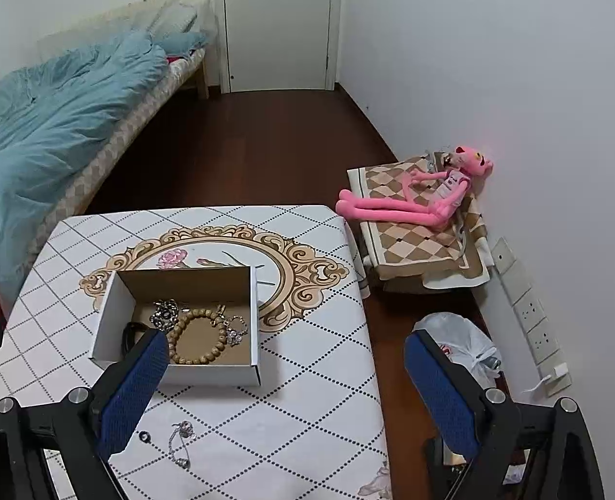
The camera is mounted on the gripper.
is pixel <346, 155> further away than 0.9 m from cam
yes
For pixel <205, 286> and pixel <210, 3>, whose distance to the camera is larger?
pixel <210, 3>
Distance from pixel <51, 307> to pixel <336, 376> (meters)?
around 0.43 m
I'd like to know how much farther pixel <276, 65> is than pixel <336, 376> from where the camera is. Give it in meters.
around 1.71 m
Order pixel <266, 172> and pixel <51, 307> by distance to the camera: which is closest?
pixel <51, 307>
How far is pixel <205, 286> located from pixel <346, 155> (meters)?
around 1.34 m
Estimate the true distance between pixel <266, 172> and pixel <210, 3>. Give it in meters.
around 1.47 m
